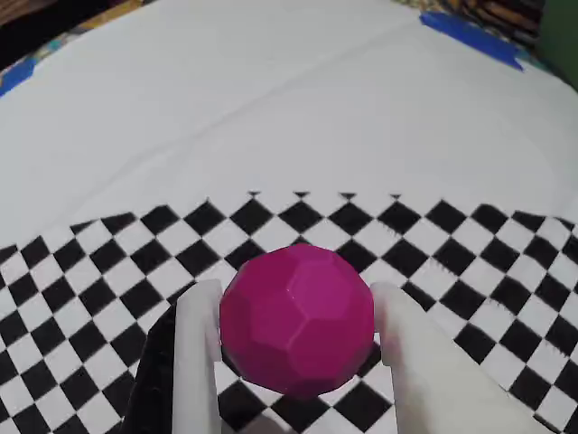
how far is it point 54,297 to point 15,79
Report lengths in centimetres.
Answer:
29.2 centimetres
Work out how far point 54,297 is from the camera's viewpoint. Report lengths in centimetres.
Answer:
24.2 centimetres
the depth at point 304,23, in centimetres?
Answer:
44.4 centimetres
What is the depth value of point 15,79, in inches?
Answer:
15.5 inches
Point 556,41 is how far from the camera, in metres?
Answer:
0.389 metres
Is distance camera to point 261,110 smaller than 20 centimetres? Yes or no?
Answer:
no
